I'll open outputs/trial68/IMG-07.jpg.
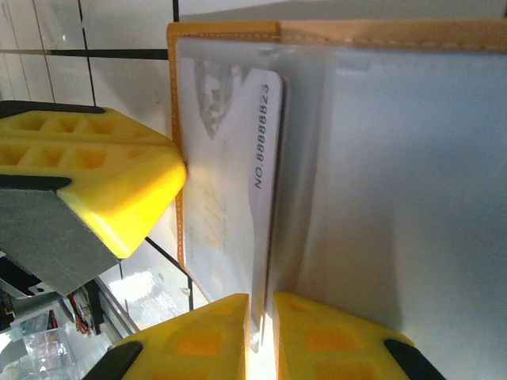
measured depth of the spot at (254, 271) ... 9.7 cm
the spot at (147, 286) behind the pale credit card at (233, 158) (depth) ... 10.9 cm
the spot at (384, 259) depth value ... 6.8 cm
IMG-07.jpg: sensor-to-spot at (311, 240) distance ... 8.3 cm
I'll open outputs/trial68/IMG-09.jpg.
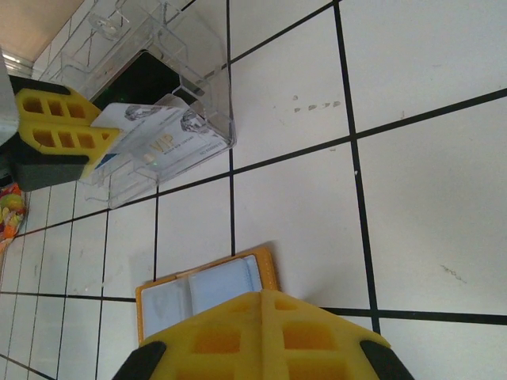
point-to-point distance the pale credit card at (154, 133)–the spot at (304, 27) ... 14.0 cm
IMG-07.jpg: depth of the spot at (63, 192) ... 8.7 cm
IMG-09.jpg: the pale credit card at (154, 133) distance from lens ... 25.3 cm
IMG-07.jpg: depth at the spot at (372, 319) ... 7.5 cm
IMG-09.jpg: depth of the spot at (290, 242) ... 20.3 cm
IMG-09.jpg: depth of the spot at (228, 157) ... 25.2 cm
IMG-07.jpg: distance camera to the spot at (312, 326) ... 7.0 cm
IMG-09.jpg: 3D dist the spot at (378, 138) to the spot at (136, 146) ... 19.5 cm
